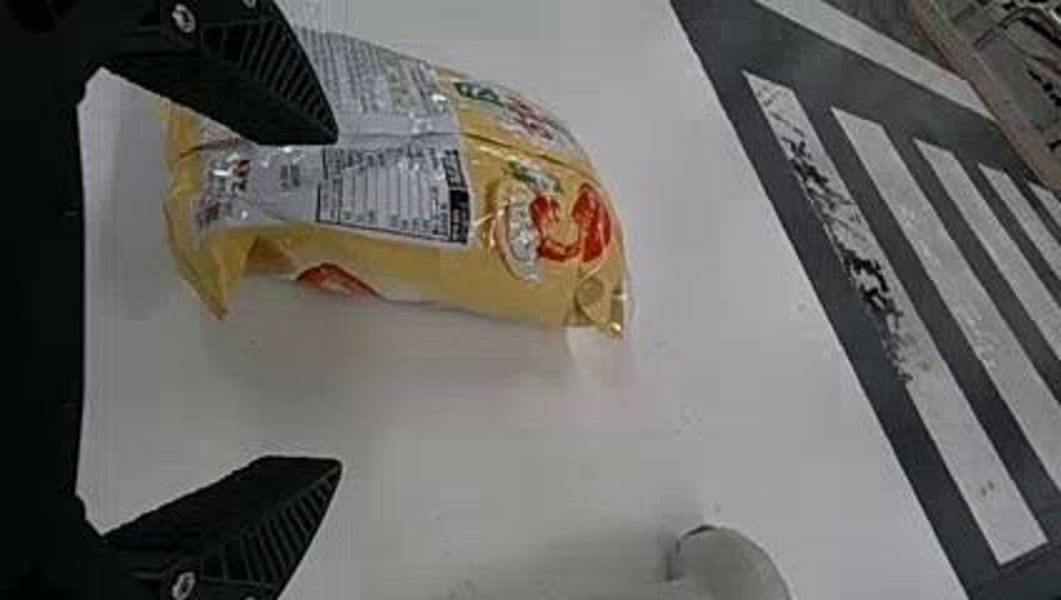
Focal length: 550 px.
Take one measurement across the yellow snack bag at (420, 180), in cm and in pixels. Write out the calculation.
Real span: about 21.1 cm
Edges: (171, 168), (603, 190)
Span in pixels = sqrt((603 - 171)^2 + (190 - 168)^2) = 433 px
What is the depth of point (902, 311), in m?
2.257
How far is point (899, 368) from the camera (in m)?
2.023
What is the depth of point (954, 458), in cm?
190.8
